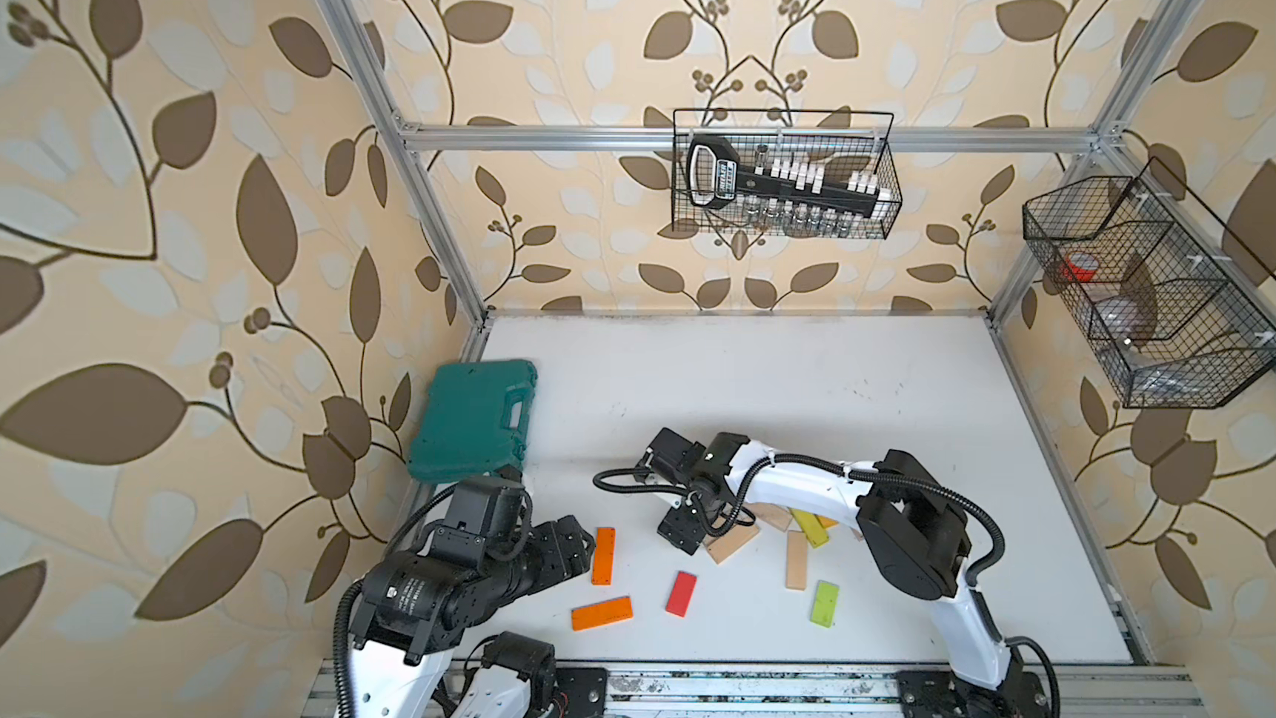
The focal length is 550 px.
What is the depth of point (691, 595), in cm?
84.5
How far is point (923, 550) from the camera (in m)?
0.519
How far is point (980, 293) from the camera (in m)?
1.227
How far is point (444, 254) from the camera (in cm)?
111.7
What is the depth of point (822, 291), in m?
1.220
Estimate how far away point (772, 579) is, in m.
0.860
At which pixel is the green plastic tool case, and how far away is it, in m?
(474, 420), 1.001 m
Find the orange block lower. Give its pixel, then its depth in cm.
(619, 610), 83.2 cm
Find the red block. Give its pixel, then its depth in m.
(679, 597), 0.839 m
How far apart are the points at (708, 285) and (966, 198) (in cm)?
53.7
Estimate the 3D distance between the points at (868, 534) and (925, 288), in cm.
83.3
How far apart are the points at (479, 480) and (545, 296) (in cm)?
80.1
